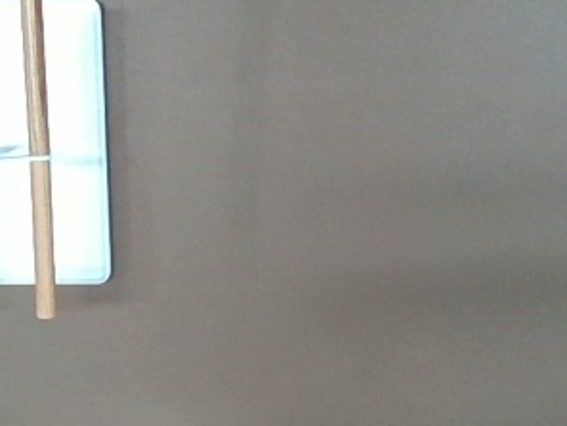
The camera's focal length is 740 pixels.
Pixel x=386, y=421 is how far from the camera? Roughly is fine. Spell it out.

sixty-seven centimetres

How far is pixel x=354, y=362 away from pixel x=300, y=140? Roughly is fine. Spell it out.

twenty centimetres

Depth estimate for pixel x=300, y=140, please. Roughly is fine. Spell it out.

sixty-three centimetres

Distance of pixel x=459, y=283 from camera < 100 centimetres?

yes

